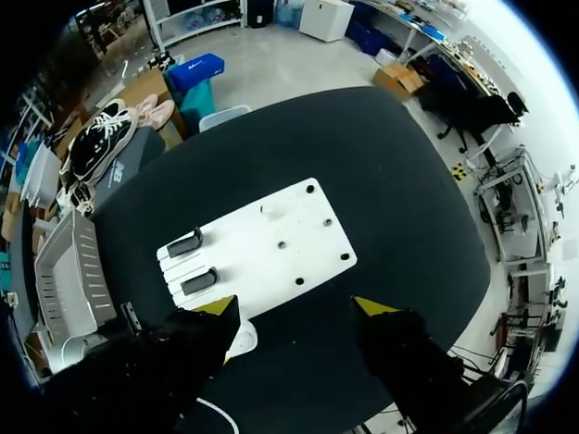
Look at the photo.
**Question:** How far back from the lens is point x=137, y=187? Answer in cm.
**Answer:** 30.3 centimetres

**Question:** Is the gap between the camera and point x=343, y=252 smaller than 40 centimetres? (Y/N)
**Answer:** Y

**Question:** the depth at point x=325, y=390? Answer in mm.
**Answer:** 242 millimetres

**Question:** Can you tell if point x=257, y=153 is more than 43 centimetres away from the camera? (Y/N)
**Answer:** N

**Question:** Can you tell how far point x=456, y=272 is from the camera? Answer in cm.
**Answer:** 31.8 centimetres

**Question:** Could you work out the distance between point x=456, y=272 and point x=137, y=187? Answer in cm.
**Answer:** 71.8 centimetres

